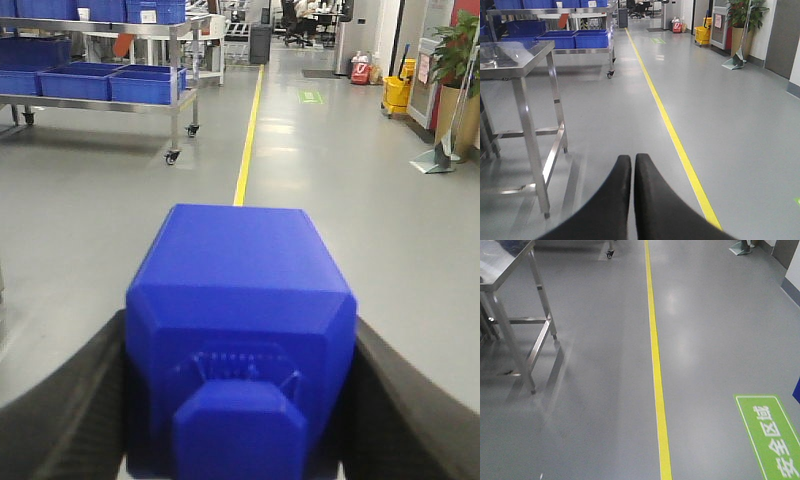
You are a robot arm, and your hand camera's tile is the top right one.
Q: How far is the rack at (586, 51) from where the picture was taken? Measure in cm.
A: About 318.1 cm.
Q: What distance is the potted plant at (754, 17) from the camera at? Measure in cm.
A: About 347.5 cm.
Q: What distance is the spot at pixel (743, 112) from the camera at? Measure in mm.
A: About 2276 mm.
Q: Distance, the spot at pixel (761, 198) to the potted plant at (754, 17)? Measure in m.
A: About 2.943 m.
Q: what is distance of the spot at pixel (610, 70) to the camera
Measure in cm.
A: About 328.4 cm.
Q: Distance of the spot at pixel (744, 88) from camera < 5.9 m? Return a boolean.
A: True
